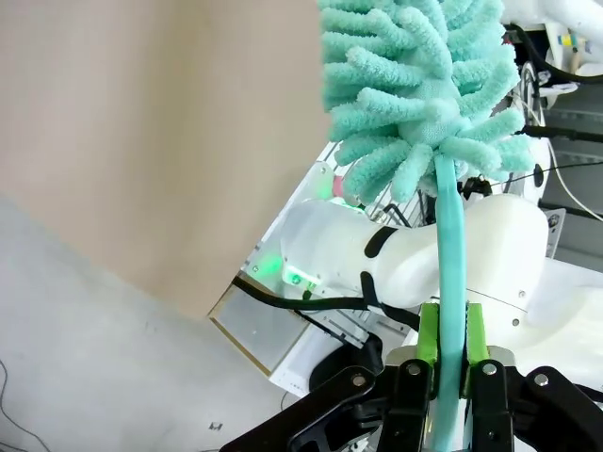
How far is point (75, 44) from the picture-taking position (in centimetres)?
21.6

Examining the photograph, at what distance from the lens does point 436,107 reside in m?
0.115

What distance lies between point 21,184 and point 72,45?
130 mm

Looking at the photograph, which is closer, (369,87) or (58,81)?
(369,87)

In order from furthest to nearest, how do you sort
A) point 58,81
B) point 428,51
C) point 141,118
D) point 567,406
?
point 141,118 > point 58,81 > point 428,51 > point 567,406

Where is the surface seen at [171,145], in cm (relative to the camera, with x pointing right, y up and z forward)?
(-14.8, 10.7, 33.9)

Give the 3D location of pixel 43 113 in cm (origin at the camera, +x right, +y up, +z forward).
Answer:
(-22.3, 11.0, 21.0)

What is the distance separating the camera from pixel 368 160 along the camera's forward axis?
0.133 m

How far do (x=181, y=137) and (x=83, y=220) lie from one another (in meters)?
0.143

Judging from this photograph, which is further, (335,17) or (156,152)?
(156,152)

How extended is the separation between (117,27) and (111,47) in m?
0.022

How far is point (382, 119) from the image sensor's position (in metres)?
0.125

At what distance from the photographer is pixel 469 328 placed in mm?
119

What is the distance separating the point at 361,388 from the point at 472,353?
0.140 feet

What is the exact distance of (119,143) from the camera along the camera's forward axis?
28.4cm

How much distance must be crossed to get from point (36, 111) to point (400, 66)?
0.280m

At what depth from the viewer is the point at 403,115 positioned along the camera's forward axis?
121 millimetres

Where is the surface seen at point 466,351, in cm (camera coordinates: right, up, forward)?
(5.8, -4.0, 11.2)

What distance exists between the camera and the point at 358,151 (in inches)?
5.49

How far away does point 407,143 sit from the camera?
0.421ft

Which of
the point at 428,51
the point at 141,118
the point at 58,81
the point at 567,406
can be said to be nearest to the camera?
the point at 567,406

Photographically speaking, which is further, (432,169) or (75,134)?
(75,134)
